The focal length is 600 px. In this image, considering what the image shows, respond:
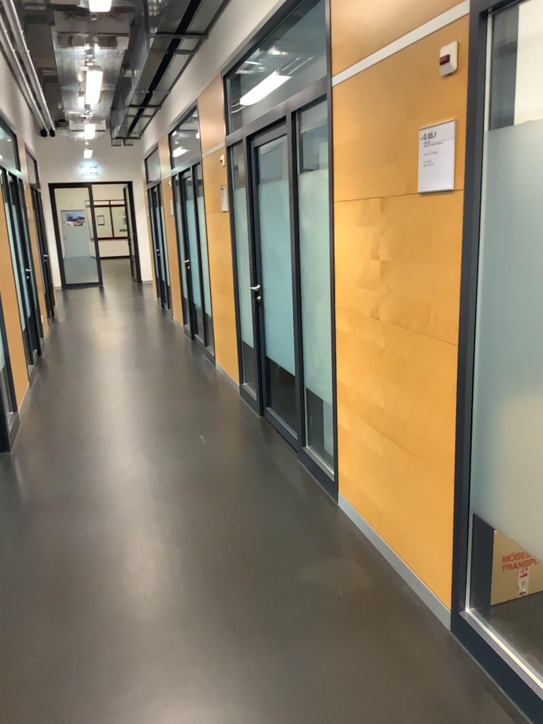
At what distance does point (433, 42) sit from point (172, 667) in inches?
89.6

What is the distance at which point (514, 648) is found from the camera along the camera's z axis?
7.13 feet

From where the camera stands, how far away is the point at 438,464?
216 centimetres

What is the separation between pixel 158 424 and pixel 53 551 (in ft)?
5.68

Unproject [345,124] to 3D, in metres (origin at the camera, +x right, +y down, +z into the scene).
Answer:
(0.32, -0.97, 2.54)

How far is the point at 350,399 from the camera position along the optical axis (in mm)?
2887

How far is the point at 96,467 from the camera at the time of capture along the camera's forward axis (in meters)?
3.78

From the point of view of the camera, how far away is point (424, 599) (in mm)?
2361

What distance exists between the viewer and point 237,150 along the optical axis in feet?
15.7

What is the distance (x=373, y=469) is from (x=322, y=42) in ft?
6.89

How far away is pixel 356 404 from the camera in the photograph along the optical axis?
2852 mm

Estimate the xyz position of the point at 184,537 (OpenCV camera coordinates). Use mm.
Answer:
(-421, 892, 2922)

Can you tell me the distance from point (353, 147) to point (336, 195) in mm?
213

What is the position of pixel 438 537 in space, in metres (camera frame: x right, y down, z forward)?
(0.62, 0.67, 2.20)

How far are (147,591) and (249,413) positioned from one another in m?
2.30

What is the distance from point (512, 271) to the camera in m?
1.76

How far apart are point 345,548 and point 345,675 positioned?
80cm

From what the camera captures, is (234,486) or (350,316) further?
(234,486)

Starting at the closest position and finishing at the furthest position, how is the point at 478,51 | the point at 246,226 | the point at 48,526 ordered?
the point at 478,51 → the point at 48,526 → the point at 246,226

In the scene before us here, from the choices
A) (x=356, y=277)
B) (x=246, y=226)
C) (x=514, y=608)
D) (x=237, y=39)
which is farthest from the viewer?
(x=246, y=226)

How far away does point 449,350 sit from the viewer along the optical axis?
2.03 m

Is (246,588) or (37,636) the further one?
(246,588)
